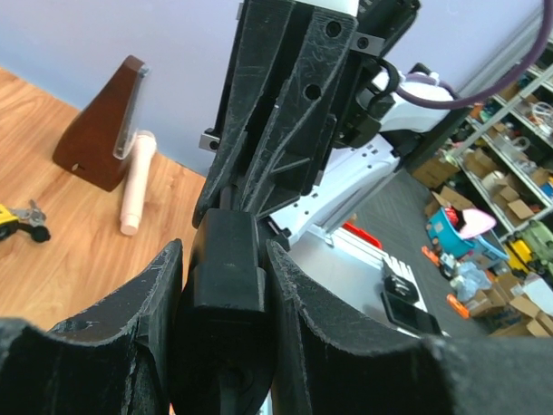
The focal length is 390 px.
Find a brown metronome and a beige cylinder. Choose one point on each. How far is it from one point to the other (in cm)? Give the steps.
Brown metronome: pixel (93, 148), depth ≈ 59.2 cm
Beige cylinder: pixel (144, 147), depth ≈ 69.3 cm
Offset across the image ≈ 5.8 cm
Depth offset = 69.3 − 59.2 = 10.1 cm
Total distance = √(offset across the image² + depth offset²) = √(5.8² + 10.1²) = 11.6 cm
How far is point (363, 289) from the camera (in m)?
0.841
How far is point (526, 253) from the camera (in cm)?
363.1
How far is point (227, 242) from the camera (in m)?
0.120
